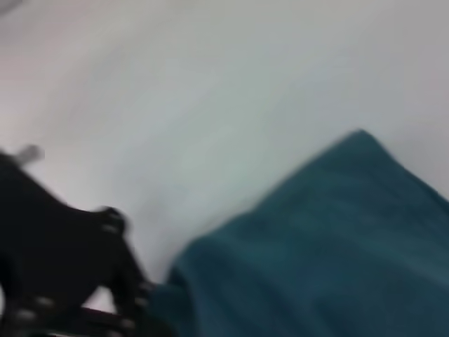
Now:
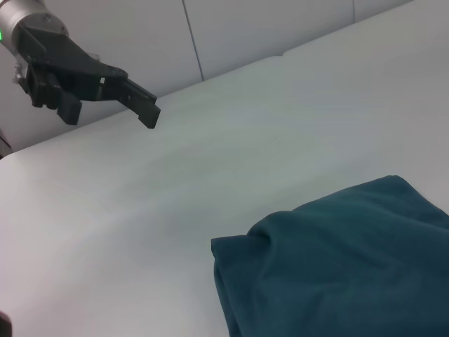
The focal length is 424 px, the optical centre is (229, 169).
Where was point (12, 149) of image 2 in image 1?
out of view
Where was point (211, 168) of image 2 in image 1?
[124, 128]
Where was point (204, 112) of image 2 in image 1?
[104, 21]
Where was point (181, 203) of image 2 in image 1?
[87, 198]
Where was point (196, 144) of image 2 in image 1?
[99, 84]
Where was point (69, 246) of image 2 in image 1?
out of view
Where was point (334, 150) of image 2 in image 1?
[296, 88]
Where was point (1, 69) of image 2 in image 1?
out of view
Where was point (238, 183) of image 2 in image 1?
[166, 158]
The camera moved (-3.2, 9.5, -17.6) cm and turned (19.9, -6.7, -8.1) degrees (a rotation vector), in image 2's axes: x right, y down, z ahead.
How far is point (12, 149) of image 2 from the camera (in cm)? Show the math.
Match in image 1: out of view, so can't triangulate
Depth ≈ 82.3 cm
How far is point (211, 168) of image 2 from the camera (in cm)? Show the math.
Match in image 1: (124, 128)
Lens distortion: small
Without the rotation = (124, 128) rotated by (-19.9, 6.7, 8.1) degrees = (170, 265)
Parallax in y = 265 − 168 = 97 px
Pixels from centre = 265 − 169 = 96 px
Depth = (focal length × move down − pixels from centre × move ahead) / parallax = (424 × 9.5 − 96 × (-17.6)) / 97 = (4028 − (-1689.6)) / 97 = 5717.6 / 97 = 58.9 cm
